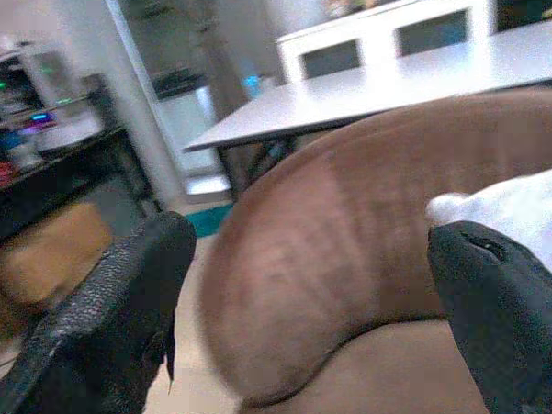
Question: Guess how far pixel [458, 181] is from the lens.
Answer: Approximately 0.613 m

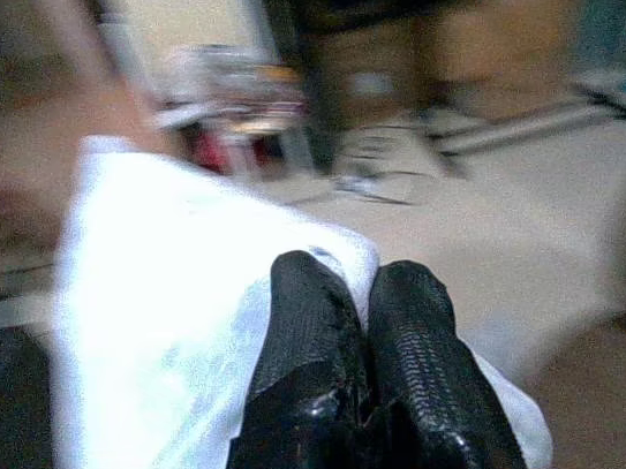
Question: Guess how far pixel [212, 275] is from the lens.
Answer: Approximately 0.120 m

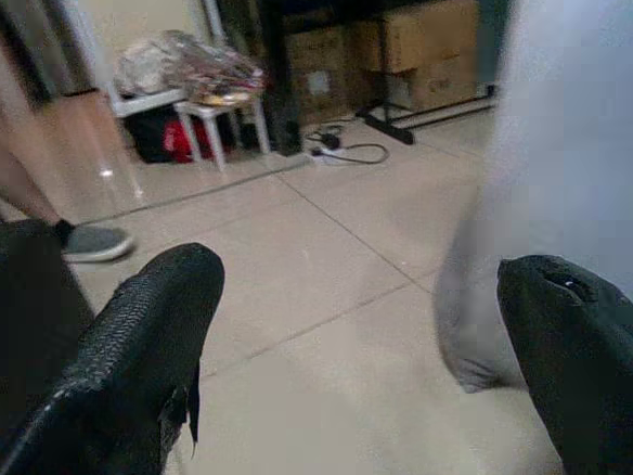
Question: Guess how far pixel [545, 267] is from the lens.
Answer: Approximately 0.085 m

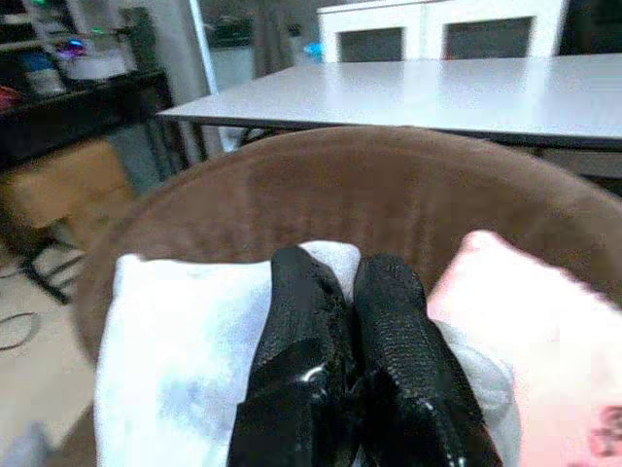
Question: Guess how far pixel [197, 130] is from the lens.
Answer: Approximately 0.984 m

